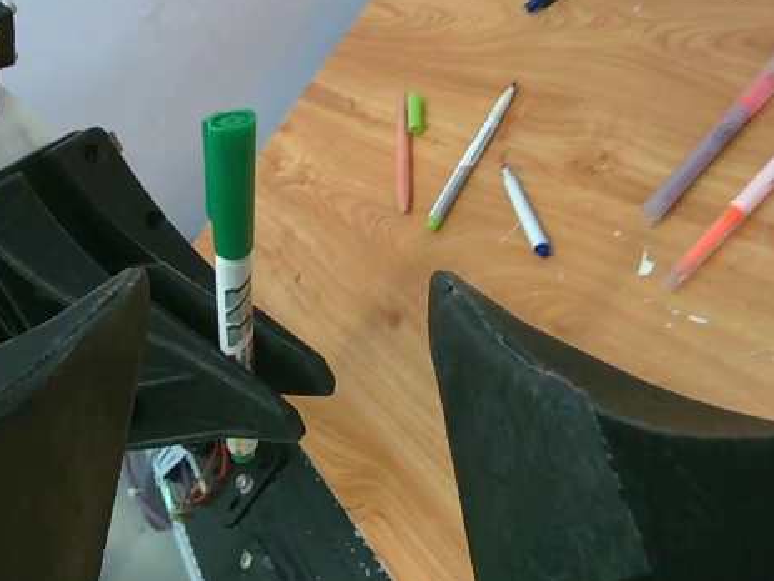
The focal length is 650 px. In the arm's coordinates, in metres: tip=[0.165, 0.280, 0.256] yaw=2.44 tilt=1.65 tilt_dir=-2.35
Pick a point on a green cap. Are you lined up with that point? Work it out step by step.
Green cap: at (228, 132)
Where the gripper would land, going straight down: (677, 556)
Offset right in the picture ≈ 0.012 m, ignoring height (the point only appears left of the landing spot because of the viewpoint)
Offset up in the picture ≈ 0.023 m
Picture right, in the arm's axes = (cos(yaw), sin(yaw)) = (cos(2.44), sin(2.44)) = (-0.764, 0.645)
Picture up, in the arm's axes = (-sin(yaw), cos(yaw)) = (-0.645, -0.764)
Move = offset right · picture right + offset up · picture up = 0.012 · (-0.764, 0.645) + 0.023 · (-0.645, -0.764) = (-0.024, -0.010) m
Goal = tip + move = (0.165, 0.280) + (-0.024, -0.010) = (0.141, 0.270) m
Distance to move = √((-0.024)² + (-0.010)²) = 0.026 m
Lined up (within 0.02 m)? 0.026 ≥ 0.02, so no
